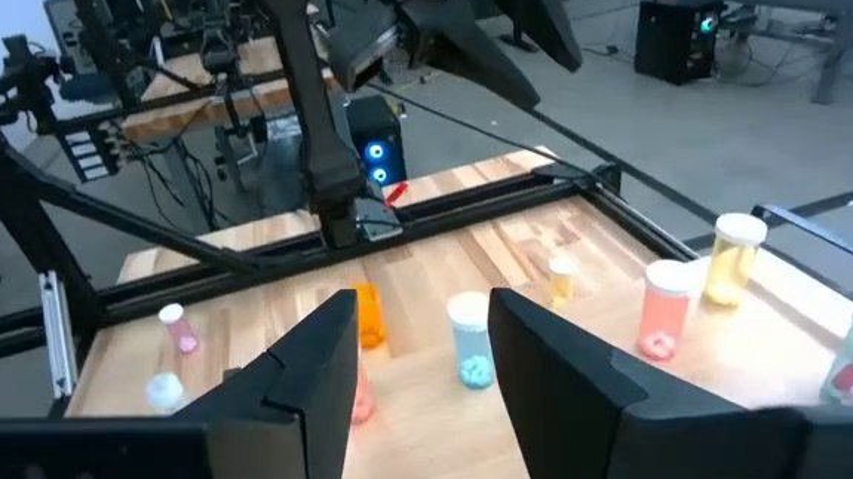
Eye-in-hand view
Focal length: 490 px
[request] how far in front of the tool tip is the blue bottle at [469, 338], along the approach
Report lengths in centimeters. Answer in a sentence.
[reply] To be level with the blue bottle at [469, 338], the gripper must still advance 14.6 cm.
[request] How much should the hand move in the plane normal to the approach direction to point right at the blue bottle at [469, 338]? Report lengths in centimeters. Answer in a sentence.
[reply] To center the blue bottle at [469, 338] on the tool axis, the gripper moves 3.6 cm right and 10.1 cm down.
